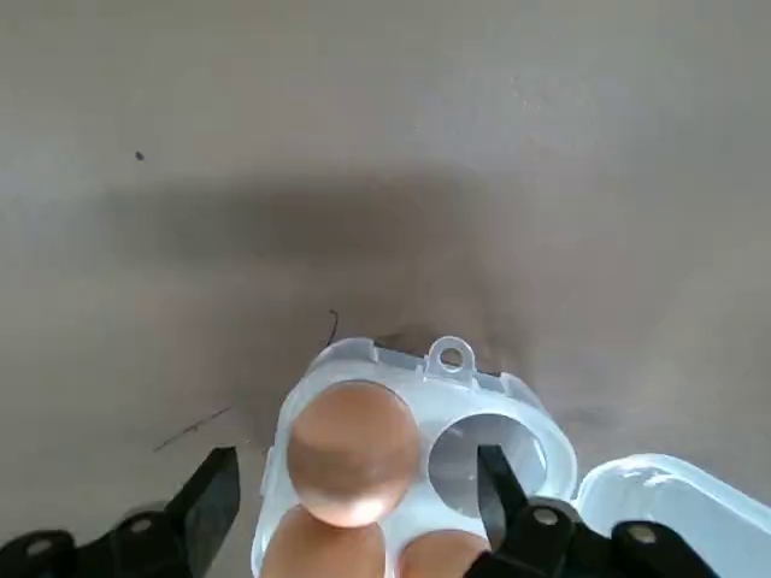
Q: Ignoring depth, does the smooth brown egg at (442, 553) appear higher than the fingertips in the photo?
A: No.
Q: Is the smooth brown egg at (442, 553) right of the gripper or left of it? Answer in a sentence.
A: The side of the gripper that the smooth brown egg at (442, 553) is on is the right.
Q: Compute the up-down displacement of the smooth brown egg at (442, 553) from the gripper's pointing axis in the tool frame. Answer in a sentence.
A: The gripper's vertical error to the smooth brown egg at (442, 553), expressed in its own frame, is 1.5 inches down.
